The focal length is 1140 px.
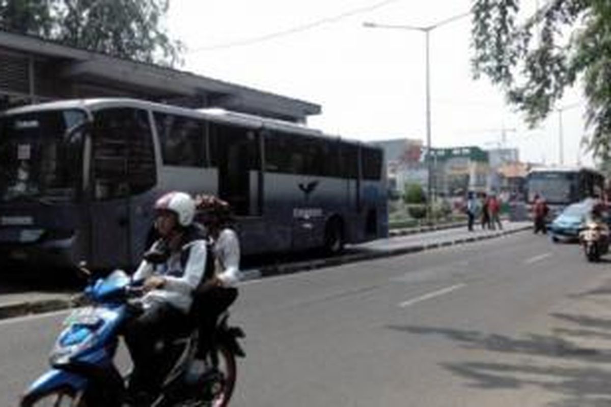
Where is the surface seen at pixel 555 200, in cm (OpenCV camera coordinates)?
(1131, -15, 5150)

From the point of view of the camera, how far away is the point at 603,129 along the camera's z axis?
2716cm

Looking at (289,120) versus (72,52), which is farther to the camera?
(289,120)

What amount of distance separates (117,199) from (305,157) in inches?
345

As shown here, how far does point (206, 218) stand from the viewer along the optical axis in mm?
8734

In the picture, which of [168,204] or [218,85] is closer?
[168,204]

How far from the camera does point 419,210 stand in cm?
6278

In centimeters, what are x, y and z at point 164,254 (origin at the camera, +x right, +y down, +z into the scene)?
(-96, 34, 775)

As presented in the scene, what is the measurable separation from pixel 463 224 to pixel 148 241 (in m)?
47.6

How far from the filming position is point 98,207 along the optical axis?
19109mm

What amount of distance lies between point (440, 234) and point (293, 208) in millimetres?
21061

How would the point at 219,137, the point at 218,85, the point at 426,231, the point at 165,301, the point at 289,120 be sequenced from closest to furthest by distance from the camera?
the point at 165,301 < the point at 219,137 < the point at 218,85 < the point at 289,120 < the point at 426,231

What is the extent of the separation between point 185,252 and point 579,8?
11.3 meters

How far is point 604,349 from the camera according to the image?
1285 cm

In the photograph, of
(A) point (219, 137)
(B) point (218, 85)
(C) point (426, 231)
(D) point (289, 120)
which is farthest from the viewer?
(C) point (426, 231)

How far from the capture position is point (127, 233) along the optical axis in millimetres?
19609

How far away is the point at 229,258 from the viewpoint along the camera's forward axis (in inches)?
334

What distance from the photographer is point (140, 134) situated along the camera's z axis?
791 inches

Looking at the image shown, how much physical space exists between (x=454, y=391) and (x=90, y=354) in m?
3.98

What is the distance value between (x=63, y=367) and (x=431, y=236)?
38.1 m

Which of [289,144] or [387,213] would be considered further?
[387,213]

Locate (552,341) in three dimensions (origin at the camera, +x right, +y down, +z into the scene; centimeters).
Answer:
(291, 162, 1343)

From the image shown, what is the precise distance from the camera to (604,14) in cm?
1412
